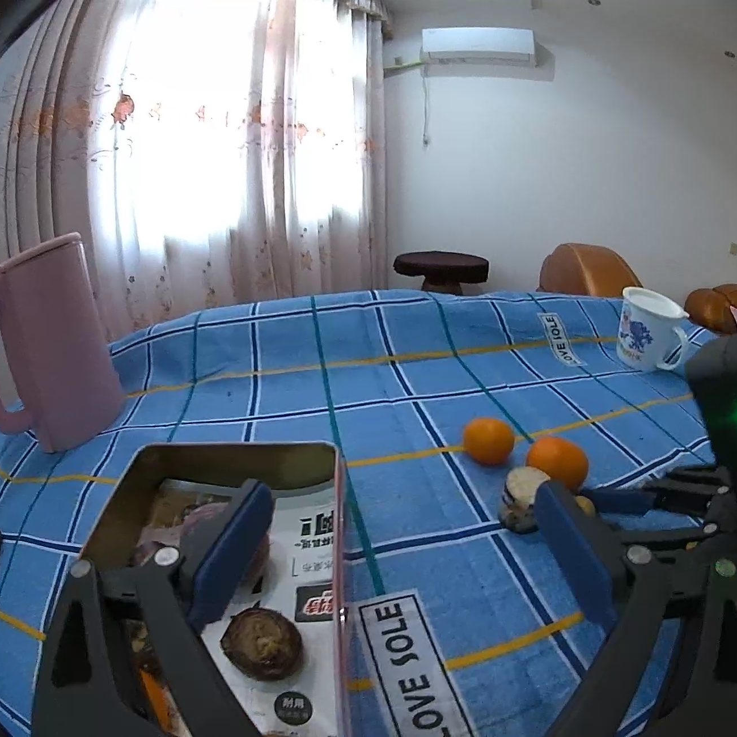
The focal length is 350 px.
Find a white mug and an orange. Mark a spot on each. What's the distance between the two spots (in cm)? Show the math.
White mug: at (649, 321), depth ≈ 36.0 cm
Orange: at (488, 439), depth ≈ 24.7 cm
Offset in the image plane ≈ 28.6 cm
Depth offset = 36.0 − 24.7 = 11.3 cm
Straight-line distance = √(offset in the image plane² + depth offset²) = √(28.6² + 11.3²) = 30.8 cm
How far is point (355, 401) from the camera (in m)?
0.329
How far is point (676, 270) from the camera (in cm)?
190.2
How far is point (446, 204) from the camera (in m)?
2.254
